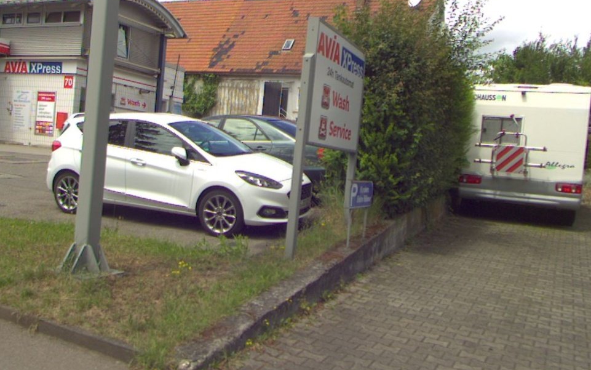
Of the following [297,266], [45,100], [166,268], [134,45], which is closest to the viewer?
[166,268]

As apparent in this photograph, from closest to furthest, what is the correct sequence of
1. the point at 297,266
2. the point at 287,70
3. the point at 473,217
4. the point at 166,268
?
the point at 166,268, the point at 297,266, the point at 473,217, the point at 287,70

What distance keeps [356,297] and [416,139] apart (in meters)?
2.97

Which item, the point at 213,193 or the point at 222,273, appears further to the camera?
the point at 213,193

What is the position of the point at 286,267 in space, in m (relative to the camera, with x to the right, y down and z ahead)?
(-0.09, 0.78, 6.00)

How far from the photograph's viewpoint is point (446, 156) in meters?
9.83

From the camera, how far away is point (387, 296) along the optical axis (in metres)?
6.31

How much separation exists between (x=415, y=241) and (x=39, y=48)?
21461 millimetres

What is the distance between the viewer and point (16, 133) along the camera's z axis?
25.9 metres

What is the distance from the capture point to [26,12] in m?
25.8

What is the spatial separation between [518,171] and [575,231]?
1.58 m

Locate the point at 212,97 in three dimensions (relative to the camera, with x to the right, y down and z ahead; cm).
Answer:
(-560, -562, 4035)

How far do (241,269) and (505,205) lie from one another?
8394 mm

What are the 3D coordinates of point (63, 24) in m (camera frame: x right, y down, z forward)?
(-9.76, -6.51, 24.83)

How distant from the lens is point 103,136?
5000 mm

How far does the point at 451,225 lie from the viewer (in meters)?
11.6

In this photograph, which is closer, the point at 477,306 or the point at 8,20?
the point at 477,306

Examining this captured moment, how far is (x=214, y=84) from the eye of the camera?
4030 centimetres

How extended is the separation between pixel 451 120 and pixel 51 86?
19430mm

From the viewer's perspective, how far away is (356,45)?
738cm

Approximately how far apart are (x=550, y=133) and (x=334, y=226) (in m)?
6.01

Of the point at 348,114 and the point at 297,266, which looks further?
the point at 348,114

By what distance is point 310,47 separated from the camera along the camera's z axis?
6.26 meters
